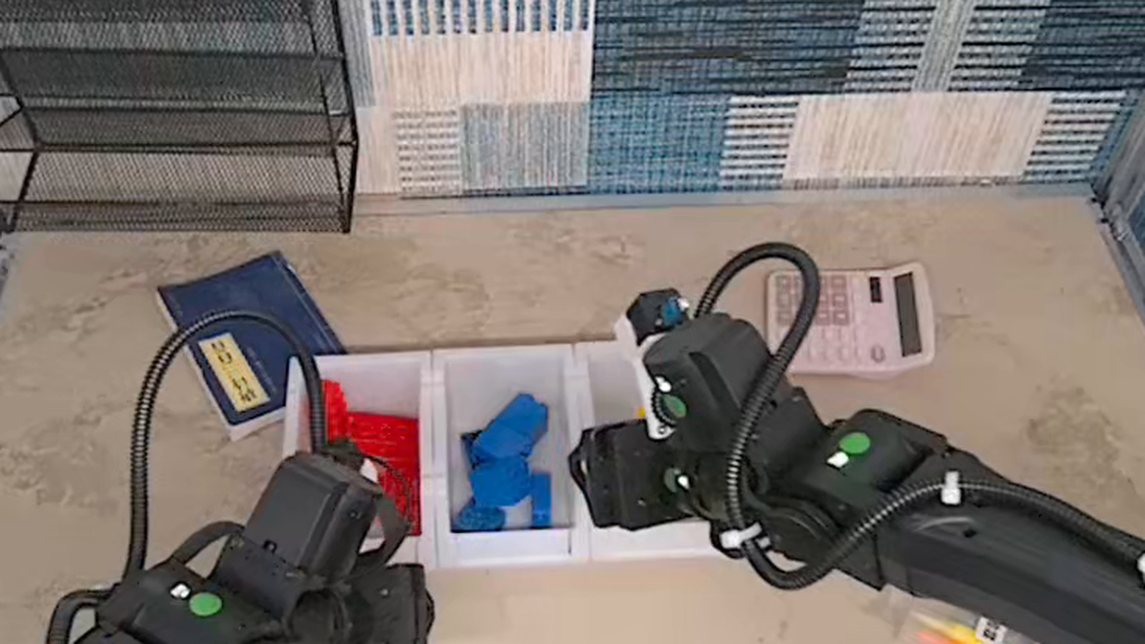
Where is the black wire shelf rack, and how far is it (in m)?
(111, 50), 1.114 m
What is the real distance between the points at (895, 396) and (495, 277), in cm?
39.4
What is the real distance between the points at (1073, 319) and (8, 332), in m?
1.018
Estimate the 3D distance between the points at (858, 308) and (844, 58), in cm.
24.7
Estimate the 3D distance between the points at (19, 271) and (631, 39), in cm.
65.2
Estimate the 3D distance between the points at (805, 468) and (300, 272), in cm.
67.9
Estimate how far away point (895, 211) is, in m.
1.226
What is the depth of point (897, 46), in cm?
114.1
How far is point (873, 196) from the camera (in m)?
1.250
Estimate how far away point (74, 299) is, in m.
1.162
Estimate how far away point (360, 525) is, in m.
0.655
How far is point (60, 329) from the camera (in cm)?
113.3
